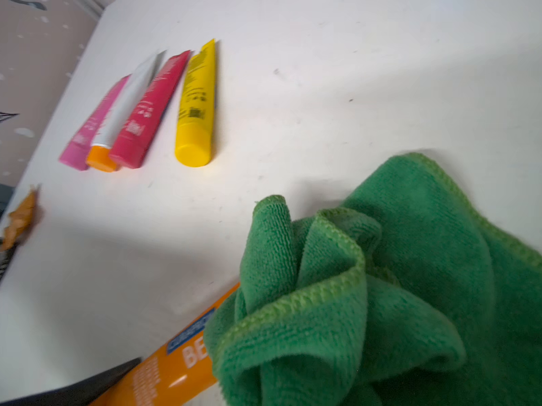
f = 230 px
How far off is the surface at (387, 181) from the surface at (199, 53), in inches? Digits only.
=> 8.4
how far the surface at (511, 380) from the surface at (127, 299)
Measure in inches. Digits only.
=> 9.2
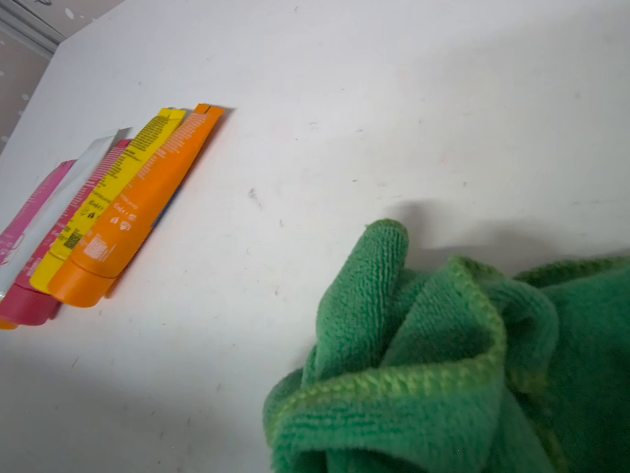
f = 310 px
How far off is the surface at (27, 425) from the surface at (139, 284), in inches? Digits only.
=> 4.9
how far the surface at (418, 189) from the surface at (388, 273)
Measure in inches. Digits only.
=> 1.8
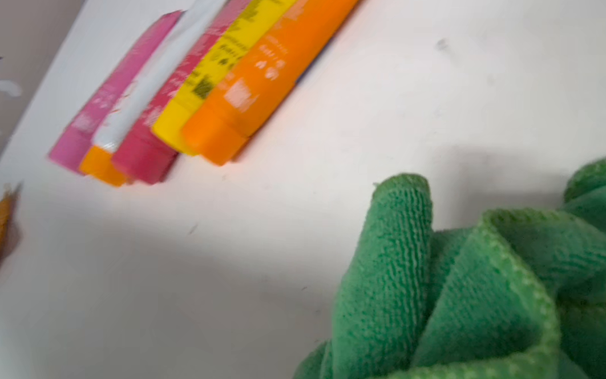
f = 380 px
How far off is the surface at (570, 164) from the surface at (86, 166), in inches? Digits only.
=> 11.5
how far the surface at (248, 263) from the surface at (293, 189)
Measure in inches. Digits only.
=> 1.5
